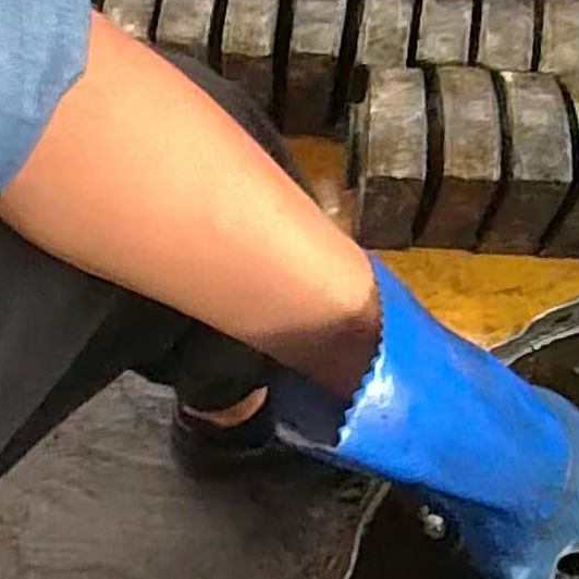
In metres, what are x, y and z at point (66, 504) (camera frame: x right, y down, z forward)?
(-0.231, 0.221, 0.822)

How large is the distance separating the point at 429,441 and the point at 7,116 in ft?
0.65

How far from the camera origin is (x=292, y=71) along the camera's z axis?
3.089 feet

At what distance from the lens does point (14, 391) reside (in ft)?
1.28

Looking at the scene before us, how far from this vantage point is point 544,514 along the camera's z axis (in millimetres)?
346

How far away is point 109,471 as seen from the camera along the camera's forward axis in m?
0.84

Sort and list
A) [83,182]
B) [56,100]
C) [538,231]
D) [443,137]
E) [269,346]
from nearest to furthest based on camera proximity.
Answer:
[56,100] → [83,182] → [269,346] → [443,137] → [538,231]

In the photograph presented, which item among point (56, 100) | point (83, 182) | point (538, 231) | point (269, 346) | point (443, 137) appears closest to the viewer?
point (56, 100)

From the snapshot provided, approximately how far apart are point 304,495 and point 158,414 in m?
0.18

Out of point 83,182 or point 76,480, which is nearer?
point 83,182

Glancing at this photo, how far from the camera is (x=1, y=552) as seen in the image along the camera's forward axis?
0.80 m

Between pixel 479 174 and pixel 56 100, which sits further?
pixel 479 174

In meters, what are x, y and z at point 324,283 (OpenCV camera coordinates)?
(0.015, -0.003, 0.322)

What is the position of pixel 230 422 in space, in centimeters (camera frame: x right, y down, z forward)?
(-5.5, 12.1, 72.3)

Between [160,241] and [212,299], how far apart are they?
0.04 metres

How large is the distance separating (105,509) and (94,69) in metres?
0.63

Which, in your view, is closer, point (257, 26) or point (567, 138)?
point (567, 138)

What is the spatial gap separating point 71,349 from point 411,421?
17.7 centimetres

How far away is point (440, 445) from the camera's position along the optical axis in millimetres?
311

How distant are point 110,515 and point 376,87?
539 mm

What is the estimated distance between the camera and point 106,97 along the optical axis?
11.27 inches

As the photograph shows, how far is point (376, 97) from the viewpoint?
0.85 meters

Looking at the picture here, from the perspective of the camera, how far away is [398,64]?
90.6 centimetres
